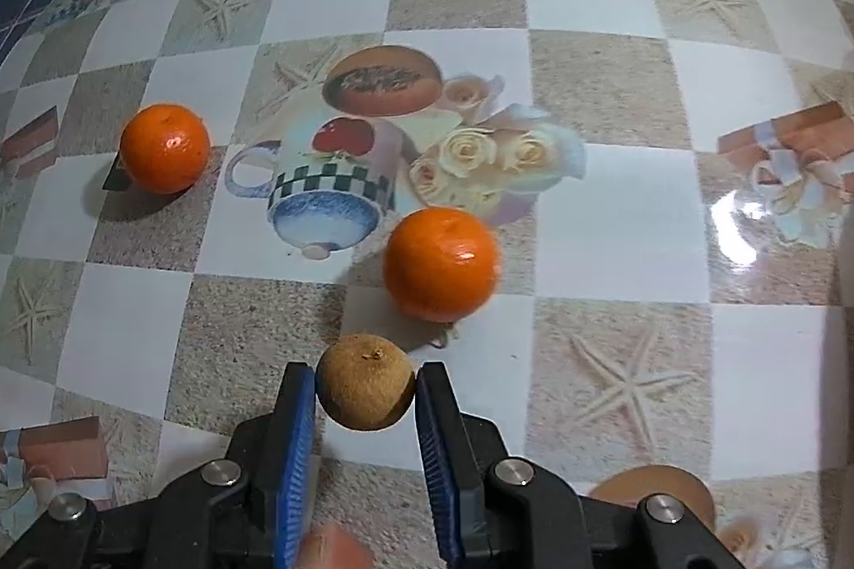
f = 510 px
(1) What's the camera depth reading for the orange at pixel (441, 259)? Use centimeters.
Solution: 15 cm
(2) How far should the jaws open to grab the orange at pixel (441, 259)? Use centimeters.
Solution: 3 cm
